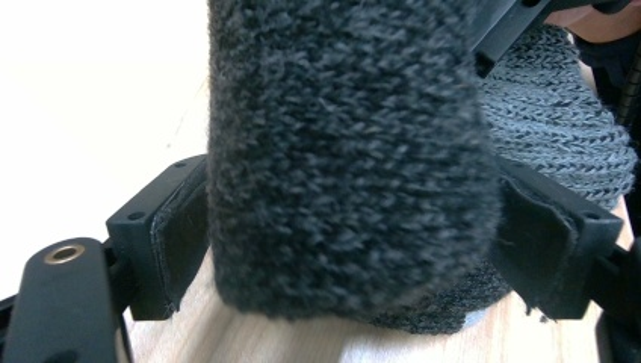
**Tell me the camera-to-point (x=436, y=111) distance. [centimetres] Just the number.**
6.7

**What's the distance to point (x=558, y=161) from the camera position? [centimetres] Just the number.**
9.7

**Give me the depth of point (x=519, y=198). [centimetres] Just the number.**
7.7

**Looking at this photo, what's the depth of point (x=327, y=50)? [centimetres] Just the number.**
6.3

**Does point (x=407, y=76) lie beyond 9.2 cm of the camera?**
No

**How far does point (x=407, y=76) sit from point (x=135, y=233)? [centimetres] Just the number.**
6.5

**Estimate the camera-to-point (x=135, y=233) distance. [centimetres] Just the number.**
7.0

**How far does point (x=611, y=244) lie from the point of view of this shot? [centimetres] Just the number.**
6.5

